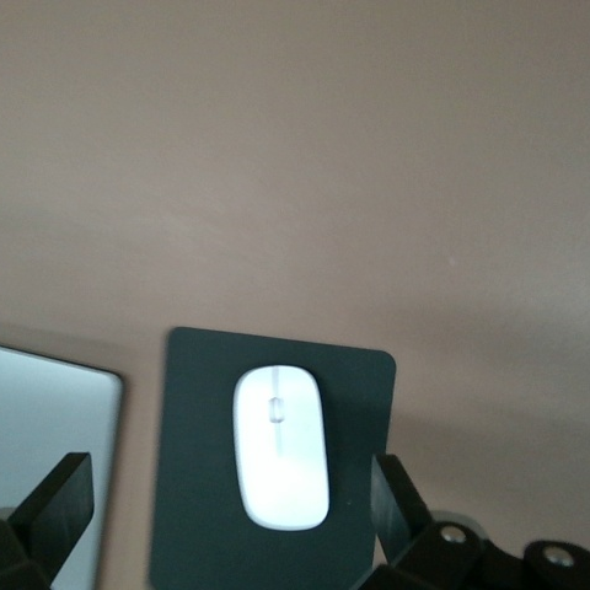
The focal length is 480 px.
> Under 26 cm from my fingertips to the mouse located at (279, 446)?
yes
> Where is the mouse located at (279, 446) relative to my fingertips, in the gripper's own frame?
right: 2.1 cm, then down: 4.4 cm, then forward: 13.7 cm
